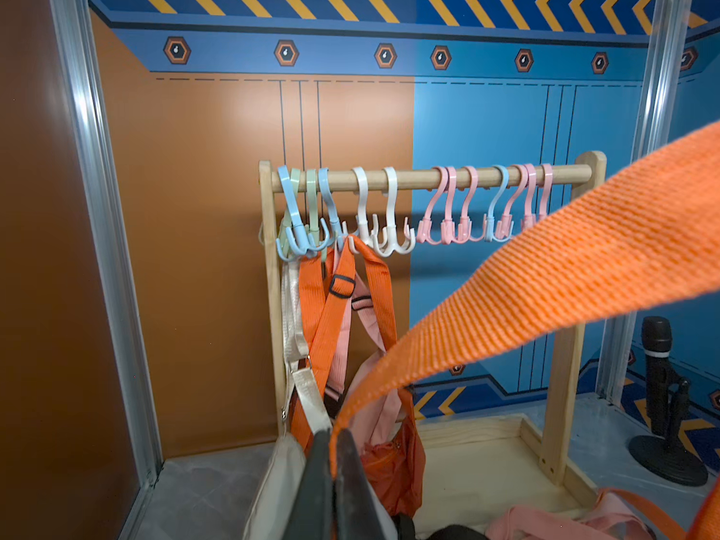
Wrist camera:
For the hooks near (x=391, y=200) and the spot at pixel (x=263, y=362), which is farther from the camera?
The spot at pixel (x=263, y=362)
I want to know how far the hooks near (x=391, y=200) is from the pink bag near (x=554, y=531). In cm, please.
52.5 cm
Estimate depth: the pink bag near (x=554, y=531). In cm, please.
51.6 cm
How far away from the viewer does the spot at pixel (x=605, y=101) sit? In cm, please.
79.9 cm
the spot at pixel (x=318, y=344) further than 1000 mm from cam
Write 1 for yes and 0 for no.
0
